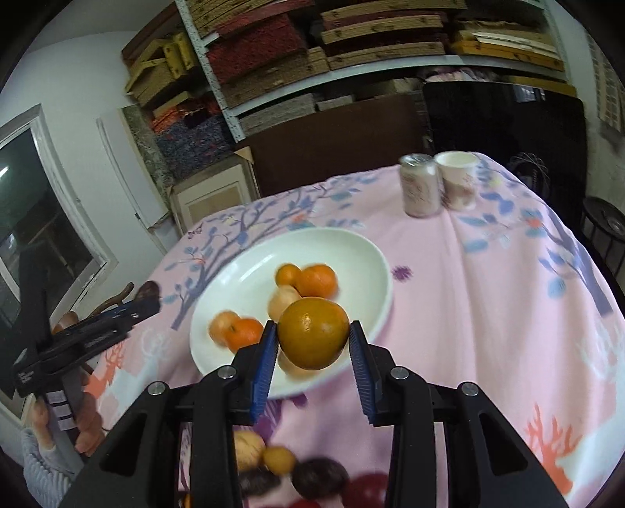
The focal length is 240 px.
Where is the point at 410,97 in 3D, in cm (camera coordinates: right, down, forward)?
(42.1, -69.0, 82.5)

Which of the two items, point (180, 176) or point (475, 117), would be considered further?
point (180, 176)

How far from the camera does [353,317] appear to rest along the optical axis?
9.76 inches

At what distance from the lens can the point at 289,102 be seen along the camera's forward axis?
1.005 meters

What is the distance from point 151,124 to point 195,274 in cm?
143.6

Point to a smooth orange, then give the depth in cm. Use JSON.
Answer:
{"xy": [314, 332], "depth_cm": 11.1}

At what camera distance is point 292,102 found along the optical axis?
1.003 m

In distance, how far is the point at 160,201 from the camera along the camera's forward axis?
52.29 inches

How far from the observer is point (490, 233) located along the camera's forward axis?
0.269m

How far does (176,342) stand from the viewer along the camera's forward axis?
314mm

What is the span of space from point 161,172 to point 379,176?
1.465 metres

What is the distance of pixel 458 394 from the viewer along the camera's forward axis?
0.061 m

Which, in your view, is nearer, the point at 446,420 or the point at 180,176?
the point at 446,420

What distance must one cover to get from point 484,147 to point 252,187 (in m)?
1.127

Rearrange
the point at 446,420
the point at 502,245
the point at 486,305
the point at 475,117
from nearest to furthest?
the point at 446,420
the point at 486,305
the point at 502,245
the point at 475,117

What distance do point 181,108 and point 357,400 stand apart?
1.693 metres

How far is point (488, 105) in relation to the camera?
2.130 feet

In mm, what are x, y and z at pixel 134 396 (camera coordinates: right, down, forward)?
(-274, 212, 241)
